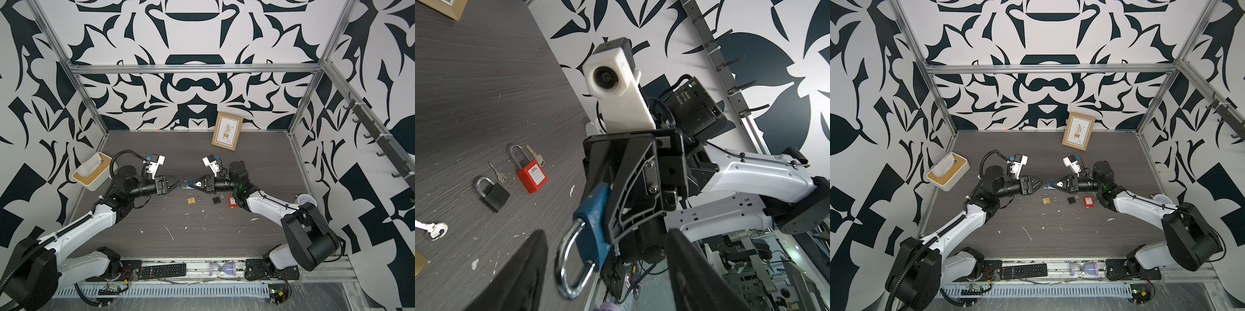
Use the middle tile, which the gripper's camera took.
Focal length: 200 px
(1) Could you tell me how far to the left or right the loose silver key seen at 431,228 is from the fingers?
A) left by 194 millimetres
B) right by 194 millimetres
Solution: A)
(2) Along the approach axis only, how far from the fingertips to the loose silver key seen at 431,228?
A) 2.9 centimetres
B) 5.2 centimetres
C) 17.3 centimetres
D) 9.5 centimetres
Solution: D)
